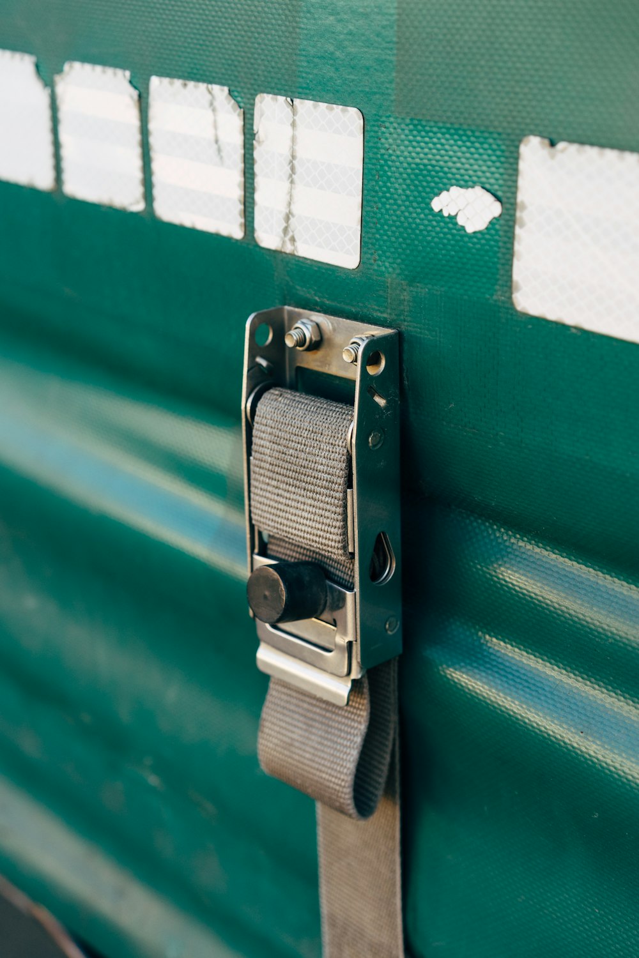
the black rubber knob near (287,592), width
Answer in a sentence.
Measured across, the black rubber knob near (287,592) comes to 2.0 cm.
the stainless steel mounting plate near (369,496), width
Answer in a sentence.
Measured across, the stainless steel mounting plate near (369,496) comes to 5.1 cm.
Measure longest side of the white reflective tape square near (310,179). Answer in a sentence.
The longest measurement of the white reflective tape square near (310,179) is around 5.3 cm.
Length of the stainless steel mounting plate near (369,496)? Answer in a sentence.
The length of the stainless steel mounting plate near (369,496) is about 13.0 cm.
